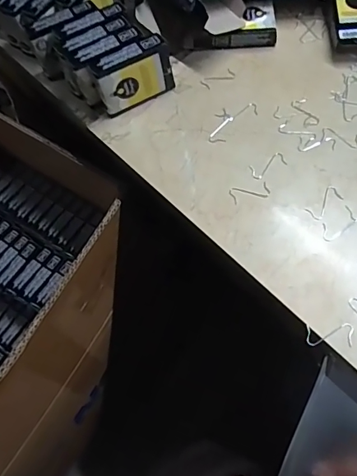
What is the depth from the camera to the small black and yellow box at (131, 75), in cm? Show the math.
Edges: (96, 88), (169, 53)
Actual span parallel to the image plane ≈ 7.8 cm
Apparent span = sqrt((169 - 96)^2 + (88 - 53)^2) = 81 px
Focal length ≈ 430 px
Distance from the camera = focal length * actual span / apparent span = 430 * 7.8 / 81 = 41.4 cm
